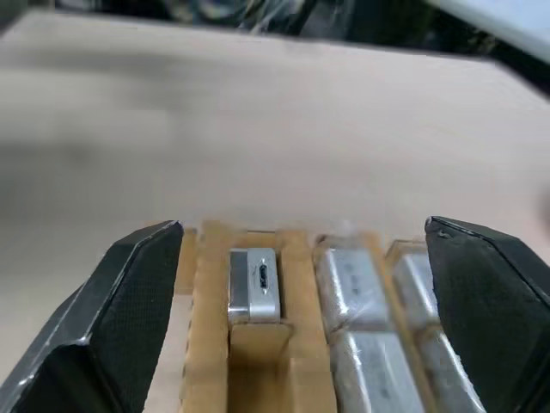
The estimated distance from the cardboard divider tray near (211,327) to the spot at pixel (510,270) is 11.1 centimeters.
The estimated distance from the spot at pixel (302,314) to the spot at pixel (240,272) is 3.3 centimeters.
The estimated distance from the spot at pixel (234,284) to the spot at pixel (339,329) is 4.8 centimeters.
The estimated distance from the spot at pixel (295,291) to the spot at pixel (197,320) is 4.5 centimeters.
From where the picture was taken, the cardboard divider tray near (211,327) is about 14.2 centimeters away.
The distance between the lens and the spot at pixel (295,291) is 15.6 centimeters.
